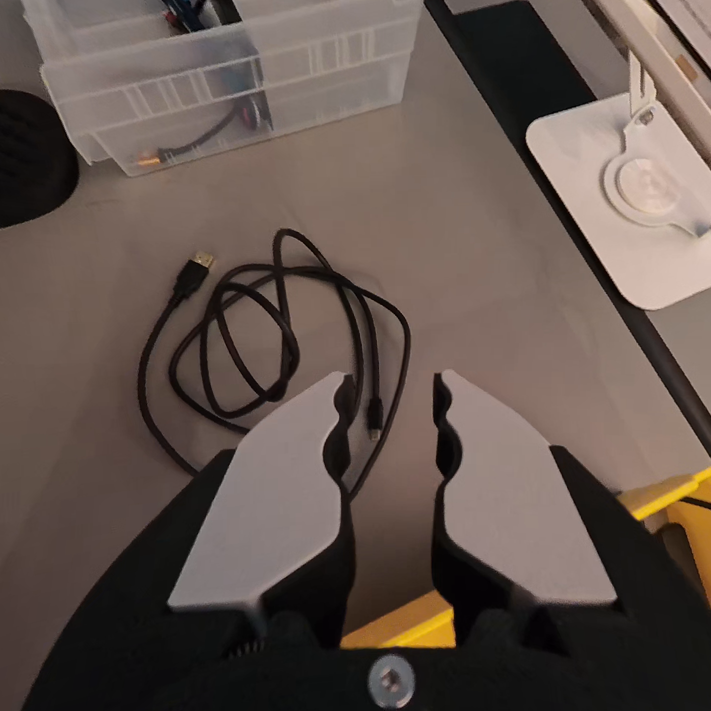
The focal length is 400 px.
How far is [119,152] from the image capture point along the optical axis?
0.371 m

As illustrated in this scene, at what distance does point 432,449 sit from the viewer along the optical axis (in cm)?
30.3

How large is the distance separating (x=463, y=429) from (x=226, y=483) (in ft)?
0.184

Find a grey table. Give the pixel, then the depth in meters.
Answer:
(48, 439), 0.313 meters

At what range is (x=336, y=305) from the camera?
0.350 meters

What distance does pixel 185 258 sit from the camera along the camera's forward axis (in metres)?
0.368

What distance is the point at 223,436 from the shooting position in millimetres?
311

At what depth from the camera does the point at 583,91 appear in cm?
44.0

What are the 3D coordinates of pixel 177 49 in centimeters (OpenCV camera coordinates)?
(-11.7, -20.4, 31.6)

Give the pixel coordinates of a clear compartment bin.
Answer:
[229, 76]

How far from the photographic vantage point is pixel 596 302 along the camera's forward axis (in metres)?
0.349

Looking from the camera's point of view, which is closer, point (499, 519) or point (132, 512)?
point (499, 519)

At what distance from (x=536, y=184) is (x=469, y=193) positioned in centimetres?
6.9

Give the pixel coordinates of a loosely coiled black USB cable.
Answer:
[281,330]

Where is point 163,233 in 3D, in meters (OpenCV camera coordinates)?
(-0.158, -0.099, 0.377)

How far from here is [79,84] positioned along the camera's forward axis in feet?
1.030

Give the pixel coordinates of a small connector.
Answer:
(374, 418)

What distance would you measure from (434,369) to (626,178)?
0.274 metres

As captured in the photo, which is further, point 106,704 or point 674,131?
point 674,131

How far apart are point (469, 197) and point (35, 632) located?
471 millimetres
